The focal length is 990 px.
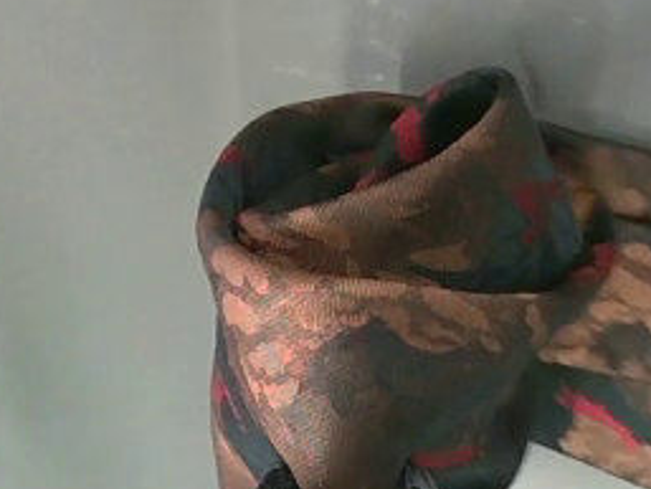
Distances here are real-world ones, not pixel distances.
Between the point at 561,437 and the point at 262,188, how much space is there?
3.95 inches

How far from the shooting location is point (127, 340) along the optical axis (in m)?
0.262

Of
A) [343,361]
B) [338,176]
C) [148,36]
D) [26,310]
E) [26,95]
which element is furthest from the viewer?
[26,310]

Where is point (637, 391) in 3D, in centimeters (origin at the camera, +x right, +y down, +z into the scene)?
(6.2, 2.9, 19.3)

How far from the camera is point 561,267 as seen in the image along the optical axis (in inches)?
5.65

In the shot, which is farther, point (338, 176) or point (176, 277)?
point (176, 277)

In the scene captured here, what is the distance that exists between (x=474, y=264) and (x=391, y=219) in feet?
0.047

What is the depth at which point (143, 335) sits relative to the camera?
0.846 feet

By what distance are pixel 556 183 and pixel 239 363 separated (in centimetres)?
5.4

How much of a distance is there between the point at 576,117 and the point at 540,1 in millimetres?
22

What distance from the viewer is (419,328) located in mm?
119

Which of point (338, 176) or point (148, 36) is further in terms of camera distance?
point (148, 36)

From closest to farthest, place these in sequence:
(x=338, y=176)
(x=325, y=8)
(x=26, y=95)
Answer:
1. (x=338, y=176)
2. (x=325, y=8)
3. (x=26, y=95)

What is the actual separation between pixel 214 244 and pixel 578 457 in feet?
0.374

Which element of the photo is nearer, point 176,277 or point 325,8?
point 325,8

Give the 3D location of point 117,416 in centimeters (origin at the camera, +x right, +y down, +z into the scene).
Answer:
(-5.8, 4.8, 27.5)

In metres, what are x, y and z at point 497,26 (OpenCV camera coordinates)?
(0.032, -0.039, 0.186)

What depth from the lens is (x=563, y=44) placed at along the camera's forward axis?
181mm

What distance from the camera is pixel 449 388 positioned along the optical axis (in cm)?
12.3

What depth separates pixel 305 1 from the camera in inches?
7.94

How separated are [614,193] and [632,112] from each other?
0.015 m

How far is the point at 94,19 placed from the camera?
8.93 inches

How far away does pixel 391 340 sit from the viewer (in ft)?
0.388
